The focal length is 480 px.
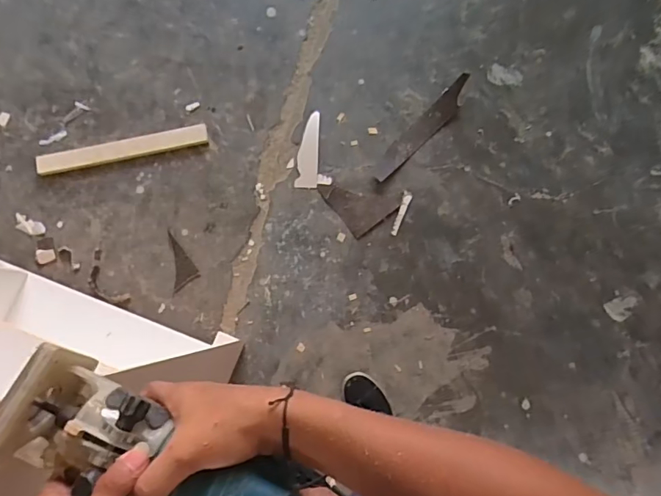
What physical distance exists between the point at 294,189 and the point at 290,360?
46.7 centimetres

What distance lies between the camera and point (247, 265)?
1.30m

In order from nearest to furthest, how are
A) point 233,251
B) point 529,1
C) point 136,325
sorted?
1. point 136,325
2. point 233,251
3. point 529,1

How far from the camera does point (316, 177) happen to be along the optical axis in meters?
1.35

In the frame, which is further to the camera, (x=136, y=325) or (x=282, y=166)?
(x=282, y=166)

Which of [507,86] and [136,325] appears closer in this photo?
[136,325]

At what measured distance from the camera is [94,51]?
4.739 feet

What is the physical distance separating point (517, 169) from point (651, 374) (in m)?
0.63

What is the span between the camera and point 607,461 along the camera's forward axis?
48.51 inches

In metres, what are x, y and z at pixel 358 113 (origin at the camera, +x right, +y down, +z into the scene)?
(0.080, -0.390, 1.390)

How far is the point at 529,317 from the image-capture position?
1.29m

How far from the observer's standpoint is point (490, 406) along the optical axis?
1252 mm

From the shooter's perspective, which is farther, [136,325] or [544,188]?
[544,188]

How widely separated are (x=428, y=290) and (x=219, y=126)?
0.75 m

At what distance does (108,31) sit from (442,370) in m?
1.39

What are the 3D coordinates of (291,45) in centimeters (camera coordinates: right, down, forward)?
(-11.4, -59.9, 141.6)

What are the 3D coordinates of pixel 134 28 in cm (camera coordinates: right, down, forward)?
(-59.5, -66.6, 146.0)

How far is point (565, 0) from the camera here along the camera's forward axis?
1469 millimetres

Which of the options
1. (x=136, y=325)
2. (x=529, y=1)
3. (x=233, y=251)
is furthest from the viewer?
(x=529, y=1)

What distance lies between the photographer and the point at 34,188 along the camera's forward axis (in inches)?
53.38

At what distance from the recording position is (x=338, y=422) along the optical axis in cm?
32.7

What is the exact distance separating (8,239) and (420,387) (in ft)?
3.92

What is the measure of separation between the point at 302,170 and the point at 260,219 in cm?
18.0
